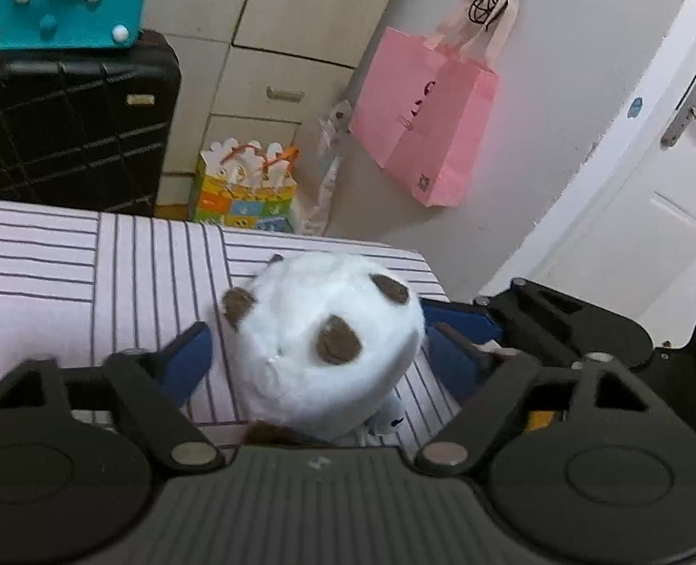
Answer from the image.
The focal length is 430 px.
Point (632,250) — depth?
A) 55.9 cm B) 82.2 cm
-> B
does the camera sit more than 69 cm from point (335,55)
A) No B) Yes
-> B
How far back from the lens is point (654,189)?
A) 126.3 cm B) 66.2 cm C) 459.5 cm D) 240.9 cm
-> B
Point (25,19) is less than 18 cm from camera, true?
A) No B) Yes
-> A
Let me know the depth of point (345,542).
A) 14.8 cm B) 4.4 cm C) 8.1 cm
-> B
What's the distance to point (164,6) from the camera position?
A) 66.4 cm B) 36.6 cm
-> A
